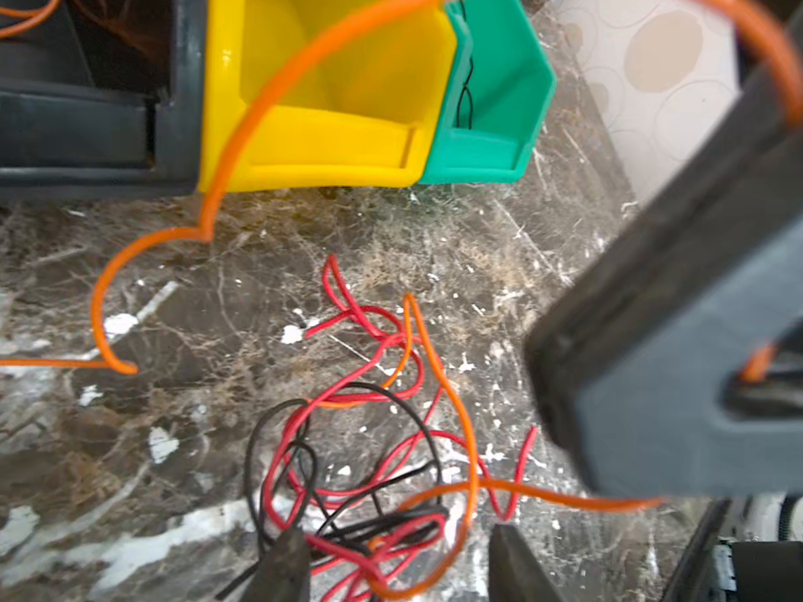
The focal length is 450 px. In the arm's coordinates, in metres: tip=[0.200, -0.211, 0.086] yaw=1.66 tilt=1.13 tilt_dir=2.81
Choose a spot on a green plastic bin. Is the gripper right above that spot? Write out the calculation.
Green plastic bin: pixel (485, 159)
Spot straight below the gripper: (233, 562)
Gap right in the picture ~ 0.109 m
Gap up in the picture ~ 0.207 m
Picture right, in the arm's axes = (cos(yaw), sin(yaw)) = (cos(1.66), sin(1.66)) = (-0.089, 0.996)
Picture up, in the arm's axes = (-sin(yaw), cos(yaw)) = (-0.996, -0.089)
Move = gap right * picture right + gap up * picture up = 0.109 * (-0.089, 0.996) + 0.207 * (-0.996, -0.089) = (-0.216, 0.090) m
Target = tip + move = (0.200, -0.211) + (-0.216, 0.090) = (-0.016, -0.121) m
Length of the move = sqrt((-0.216)**2 + 0.090**2) = 0.234 m
Lined up (within 0.02 m)? 0.234 >= 0.02, so no
